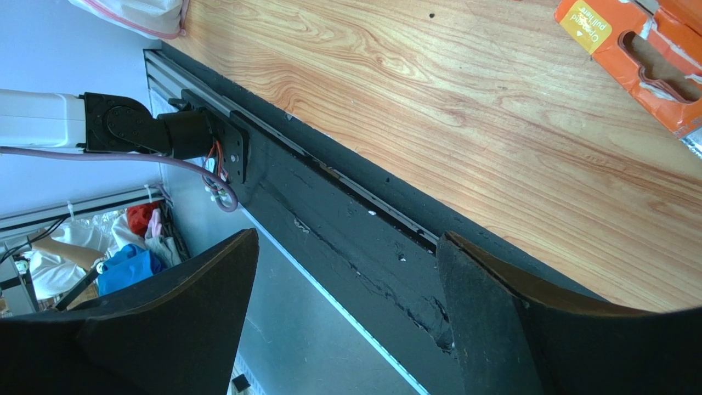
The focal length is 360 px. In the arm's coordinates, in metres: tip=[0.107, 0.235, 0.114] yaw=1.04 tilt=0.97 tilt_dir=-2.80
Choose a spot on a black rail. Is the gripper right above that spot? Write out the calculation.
Black rail: pixel (329, 214)
Spot straight below the gripper: (475, 186)
Offset right in the image ≈ -0.142 m
Offset up in the image ≈ -0.059 m
Image right, in the arm's axes = (cos(yaw), sin(yaw)) = (cos(1.04), sin(1.04)) = (0.506, 0.862)
Image up, in the arm's axes = (-sin(yaw), cos(yaw)) = (-0.862, 0.506)
Move = offset right × image right + offset up × image up = -0.142 × (0.506, 0.862) + (-0.059) × (-0.862, 0.506) = (-0.021, -0.152) m
New position = tip + move = (0.107, 0.235) + (-0.021, -0.152) = (0.086, 0.083) m
Length of the move = √((-0.021)² + (-0.152)²) = 0.153 m
Lined up (within 0.02 m)? 0.153 ≥ 0.02, so no
